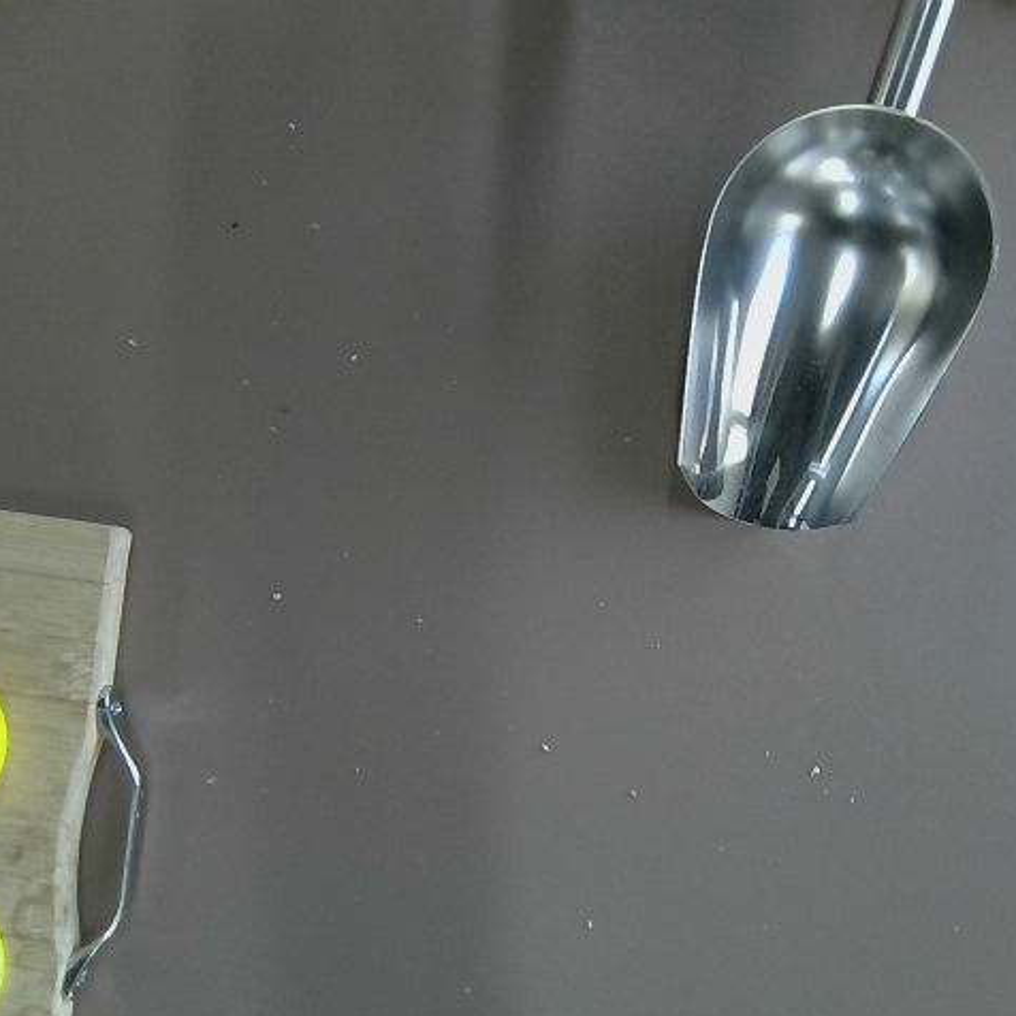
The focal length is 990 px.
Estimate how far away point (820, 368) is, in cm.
35.1
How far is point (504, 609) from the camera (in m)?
0.38
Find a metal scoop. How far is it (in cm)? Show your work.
Pixel: (850, 235)
Edges: (721, 198), (967, 321)
Span in pixels = sqrt((967 - 721)^2 + (321 - 198)^2) = 275 px
Real span: about 9.5 cm
Depth = focal length * real span / span in pixels = 990 * 9.5 / 275 = 34.2 cm
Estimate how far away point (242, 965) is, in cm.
38.0
